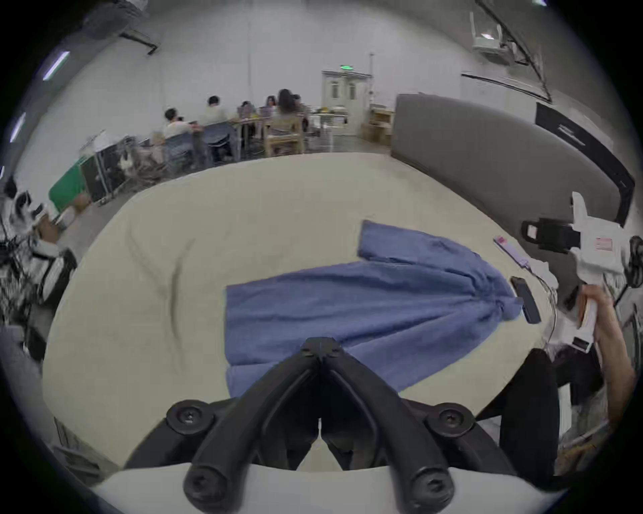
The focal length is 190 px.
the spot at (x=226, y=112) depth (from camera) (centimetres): 209.3
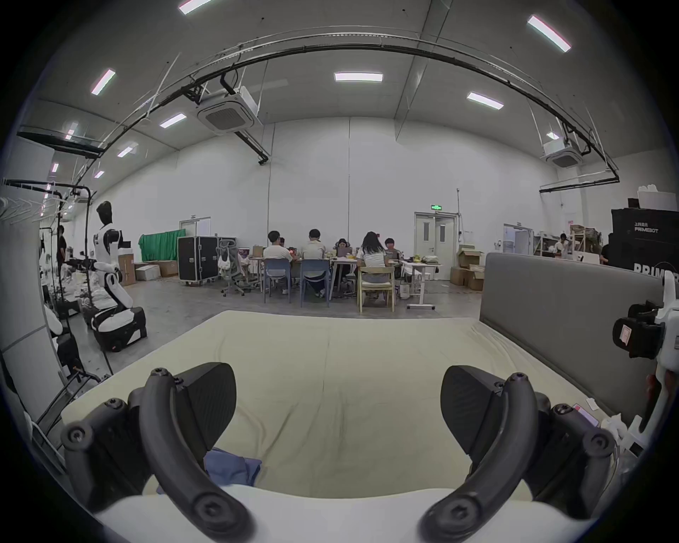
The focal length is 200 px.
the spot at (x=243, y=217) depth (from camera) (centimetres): 611.7
